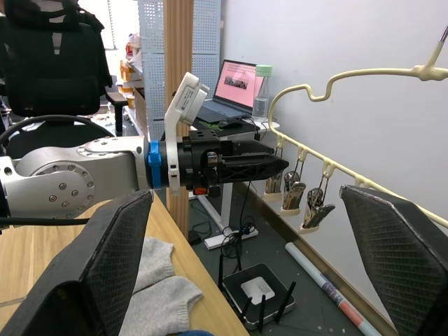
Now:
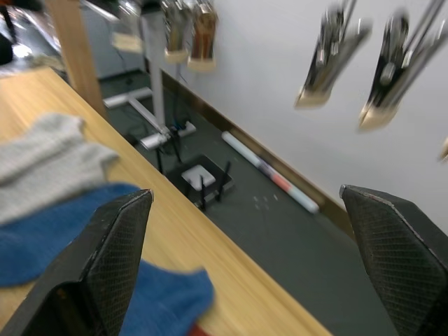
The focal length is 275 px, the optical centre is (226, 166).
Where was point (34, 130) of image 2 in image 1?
hidden
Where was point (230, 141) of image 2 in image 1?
[294, 253]
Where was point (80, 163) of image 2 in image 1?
[168, 300]
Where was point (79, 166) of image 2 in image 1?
[167, 304]
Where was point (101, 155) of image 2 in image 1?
[188, 295]
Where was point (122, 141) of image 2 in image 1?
[206, 276]
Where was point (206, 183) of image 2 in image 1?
[266, 300]
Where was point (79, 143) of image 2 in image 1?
[169, 275]
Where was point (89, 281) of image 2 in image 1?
on the gripper
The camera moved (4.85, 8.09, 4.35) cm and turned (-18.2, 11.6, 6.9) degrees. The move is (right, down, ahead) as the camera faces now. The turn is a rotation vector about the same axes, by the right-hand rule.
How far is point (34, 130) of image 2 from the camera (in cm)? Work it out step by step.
Same point in image 1: hidden, so can't triangulate
Depth ≈ 40.4 cm
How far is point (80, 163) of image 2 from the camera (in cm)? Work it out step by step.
Same point in image 1: (168, 300)
Lens distortion: small
Corrected for the turn = (168, 300) rotated by (18.2, -11.6, -6.9) degrees = (127, 217)
Shift in y = 217 − 163 = 54 px
Pixels from centre = 217 − 166 = 51 px
Depth = (focal length × move down − pixels from centre × move ahead) ÷ shift = (275 × 8.09 − 51 × 4.35) ÷ 54 = (2224.75 − 221.85) ÷ 54 = 2002.9 ÷ 54 = 37.1 cm
